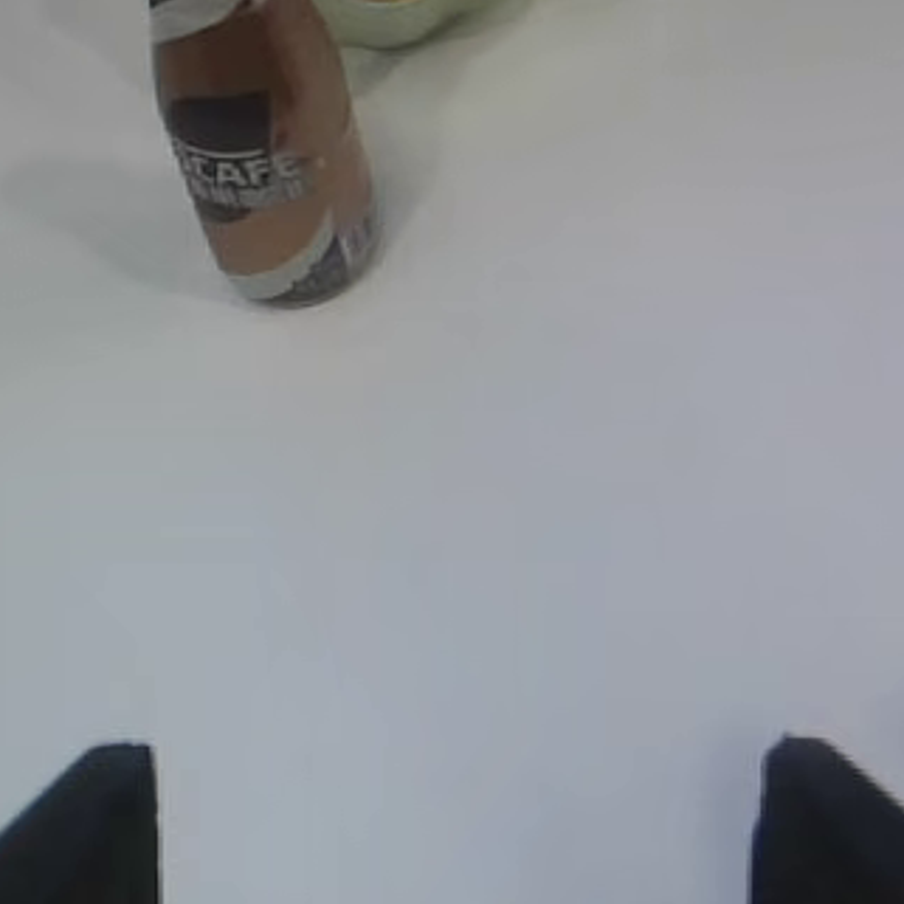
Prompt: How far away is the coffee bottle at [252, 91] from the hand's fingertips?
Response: The fingertips are 12.4 in from the coffee bottle at [252, 91].

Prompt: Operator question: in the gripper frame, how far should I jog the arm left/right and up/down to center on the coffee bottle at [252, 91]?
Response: The sideways and vertical offset from the gripper's axis to the coffee bottle at [252, 91] is 2.2 in left and 1.3 in up.

